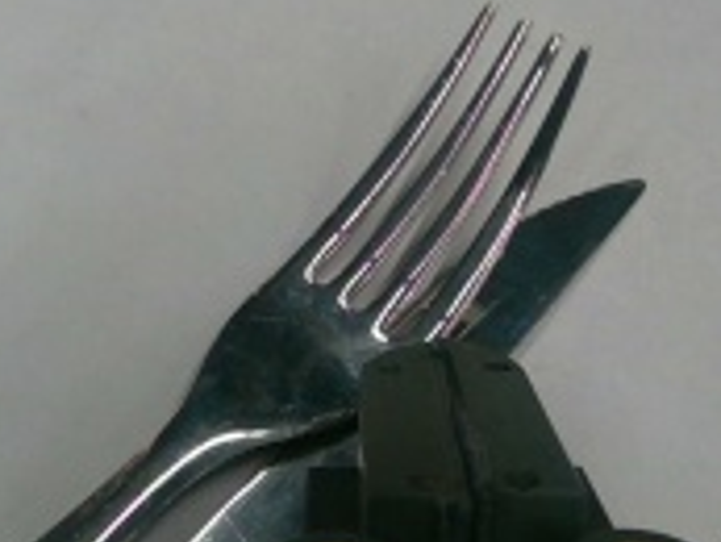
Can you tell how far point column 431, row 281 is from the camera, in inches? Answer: Approximately 4.9 inches.
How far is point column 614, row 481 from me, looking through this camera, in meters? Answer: I'd say 0.112 meters.
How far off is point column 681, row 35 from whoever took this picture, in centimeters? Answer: Depth: 14.9 centimeters.
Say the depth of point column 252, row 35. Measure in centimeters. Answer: Maybe 14.5 centimeters.
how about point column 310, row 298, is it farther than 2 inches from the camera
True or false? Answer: true
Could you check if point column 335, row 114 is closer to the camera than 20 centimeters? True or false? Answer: true
